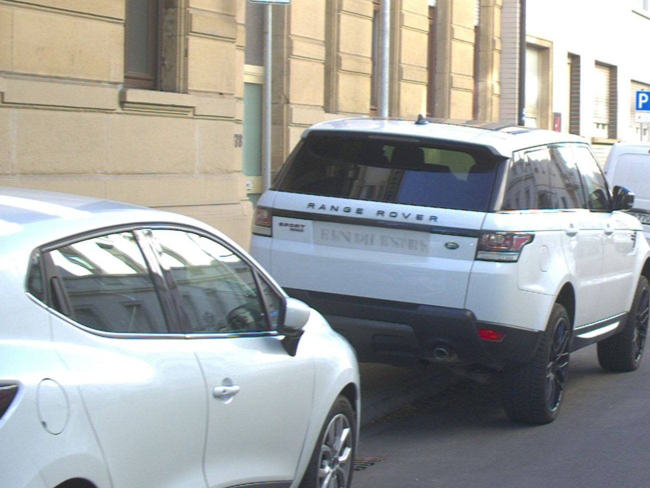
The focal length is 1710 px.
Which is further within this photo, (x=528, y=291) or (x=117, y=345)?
(x=528, y=291)

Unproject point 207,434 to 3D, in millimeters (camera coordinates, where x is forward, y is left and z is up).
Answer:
(6021, 410, -660)

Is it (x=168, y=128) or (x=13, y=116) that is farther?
(x=168, y=128)

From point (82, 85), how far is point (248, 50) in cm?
314

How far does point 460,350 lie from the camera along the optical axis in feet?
32.9

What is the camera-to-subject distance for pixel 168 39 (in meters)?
14.0

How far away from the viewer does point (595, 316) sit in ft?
37.2

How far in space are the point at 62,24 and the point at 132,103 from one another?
118cm

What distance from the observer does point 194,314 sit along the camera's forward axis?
20.2 feet

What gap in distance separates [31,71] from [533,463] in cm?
452

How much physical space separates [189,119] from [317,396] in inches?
284

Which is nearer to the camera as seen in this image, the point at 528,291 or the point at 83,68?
the point at 528,291

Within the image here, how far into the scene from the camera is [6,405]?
4.79 metres

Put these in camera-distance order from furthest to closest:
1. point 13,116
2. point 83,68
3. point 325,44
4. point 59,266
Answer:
point 325,44 > point 83,68 > point 13,116 > point 59,266

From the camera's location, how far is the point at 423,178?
10.1 meters

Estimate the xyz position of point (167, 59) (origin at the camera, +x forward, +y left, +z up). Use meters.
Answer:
(14.11, 1.29, 1.51)

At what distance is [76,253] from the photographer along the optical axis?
550 centimetres

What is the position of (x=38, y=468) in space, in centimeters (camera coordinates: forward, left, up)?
(488, 81, -63)

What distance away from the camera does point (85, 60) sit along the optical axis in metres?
12.3

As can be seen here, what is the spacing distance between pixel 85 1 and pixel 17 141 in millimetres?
1343

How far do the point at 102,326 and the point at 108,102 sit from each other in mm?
7260

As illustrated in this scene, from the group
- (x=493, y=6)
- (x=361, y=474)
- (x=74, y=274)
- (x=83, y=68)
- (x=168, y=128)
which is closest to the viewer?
(x=74, y=274)

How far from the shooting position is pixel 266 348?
6681mm
